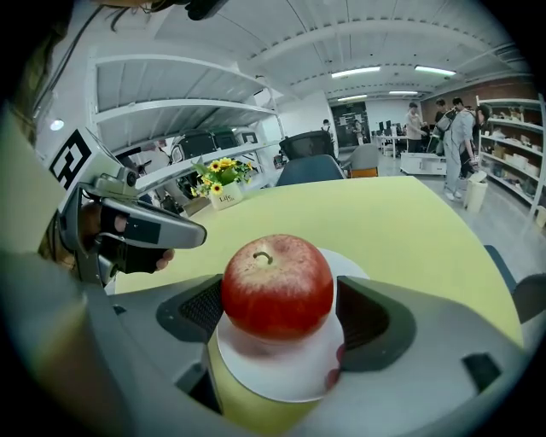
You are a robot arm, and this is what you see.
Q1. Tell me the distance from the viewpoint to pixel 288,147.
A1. The camera sees pixel 288,147 at a depth of 1.05 m.

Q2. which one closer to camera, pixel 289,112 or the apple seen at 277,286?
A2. Between pixel 289,112 and the apple seen at 277,286, the one more in the foreground is the apple seen at 277,286.

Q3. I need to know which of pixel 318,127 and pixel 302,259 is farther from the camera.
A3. Out of pixel 318,127 and pixel 302,259, the one further from the camera is pixel 318,127.

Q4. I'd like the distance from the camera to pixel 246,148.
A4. The estimated depth of pixel 246,148 from the camera is 1.11 m.

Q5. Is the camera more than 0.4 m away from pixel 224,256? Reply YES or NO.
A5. NO

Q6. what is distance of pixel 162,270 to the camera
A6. In camera coordinates, pixel 162,270 has a depth of 0.22 m.

